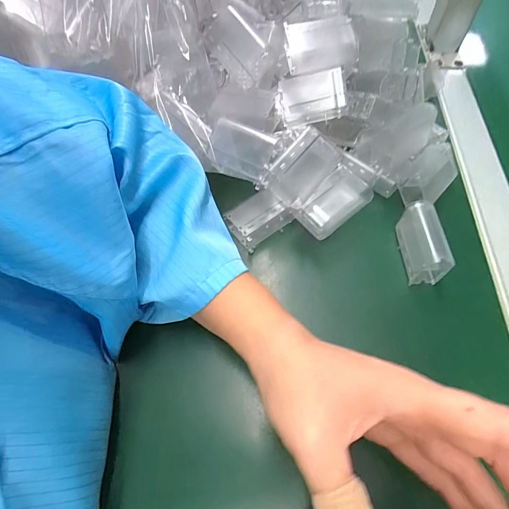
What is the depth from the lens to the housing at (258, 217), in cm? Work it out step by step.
Opposite edges: (233, 237), (280, 201)
Real size across the line of sight ≈ 5.4 cm
Apparent size = √((280 − 233)² + (237 − 201)²) = 59 px
Focal length ≈ 330 px
Depth = focal length × real size / apparent size = 330 × 5.4 / 59 = 30.2 cm
